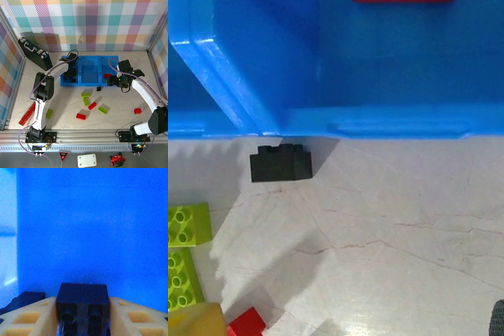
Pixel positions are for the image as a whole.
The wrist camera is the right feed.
the blue bin at (410, 122) camera distance (millimetres) = 177
breadth of the loose black brick at (281, 164) (millimetres) = 24
the loose black brick at (281, 164) length estimate (millimetres) = 41
camera depth of the loose black brick at (281, 164) (millimetres) = 225
the small red brick at (246, 332) camera distance (millimetres) = 254
